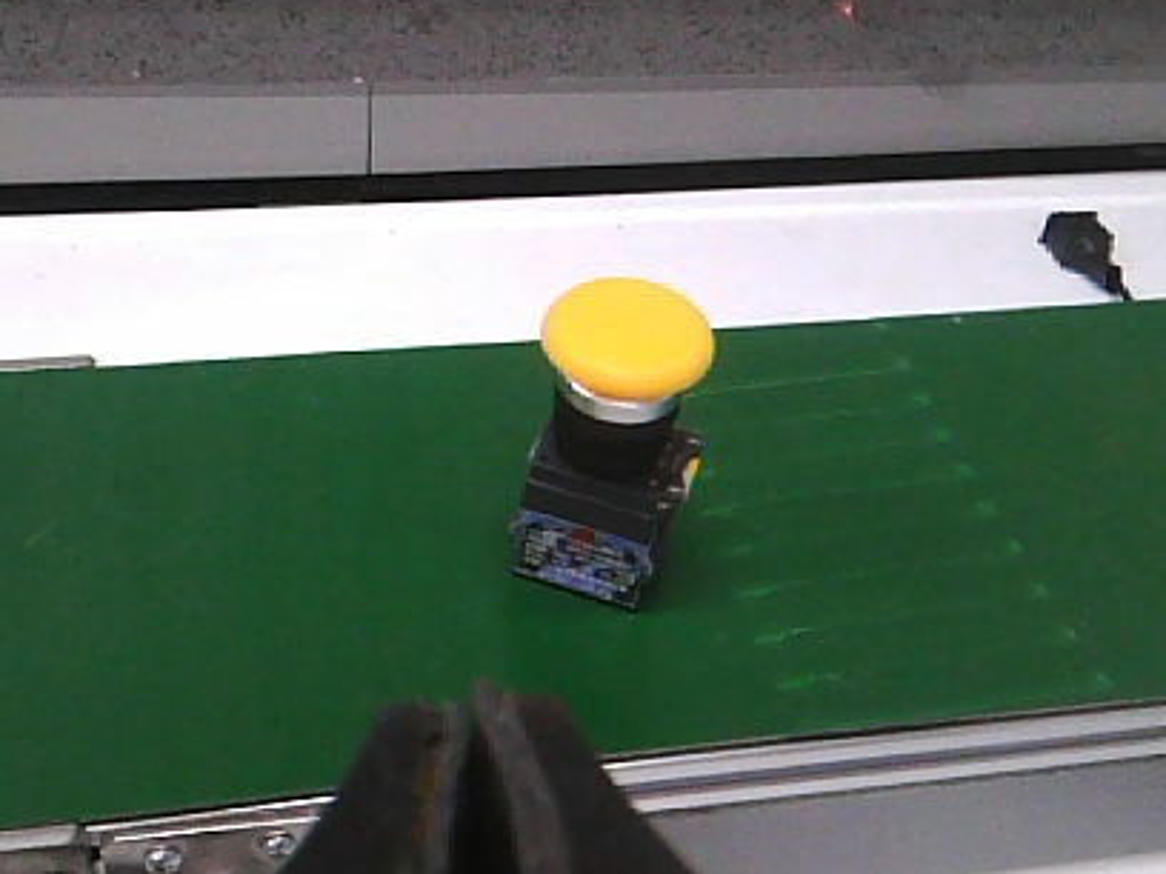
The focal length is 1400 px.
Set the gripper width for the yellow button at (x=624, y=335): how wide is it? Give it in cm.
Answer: Approx. 3.6 cm
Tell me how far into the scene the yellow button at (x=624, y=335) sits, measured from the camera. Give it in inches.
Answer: Approx. 11.8 in
